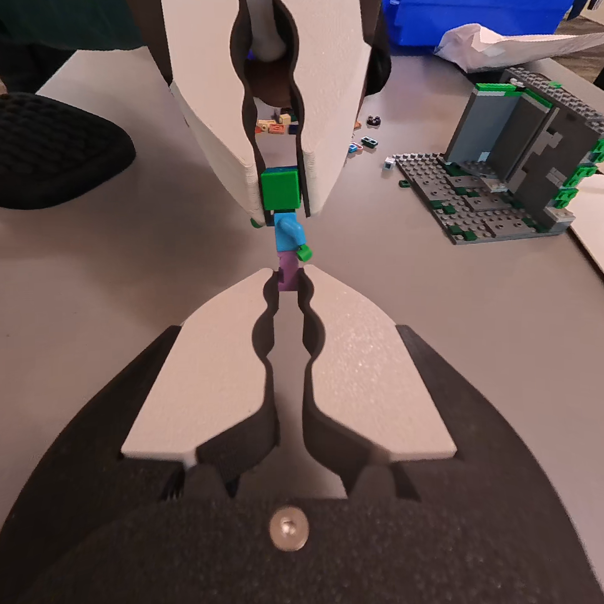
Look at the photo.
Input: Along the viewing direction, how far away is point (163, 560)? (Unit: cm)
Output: Maybe 4.7 cm.
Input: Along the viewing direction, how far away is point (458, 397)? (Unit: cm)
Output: Maybe 7.6 cm.
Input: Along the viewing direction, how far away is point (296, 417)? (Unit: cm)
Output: Maybe 17.0 cm.
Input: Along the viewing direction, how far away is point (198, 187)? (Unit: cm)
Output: Maybe 27.9 cm.
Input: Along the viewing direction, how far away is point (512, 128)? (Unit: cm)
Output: Maybe 29.1 cm.
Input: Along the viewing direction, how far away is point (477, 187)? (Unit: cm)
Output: Maybe 30.5 cm.
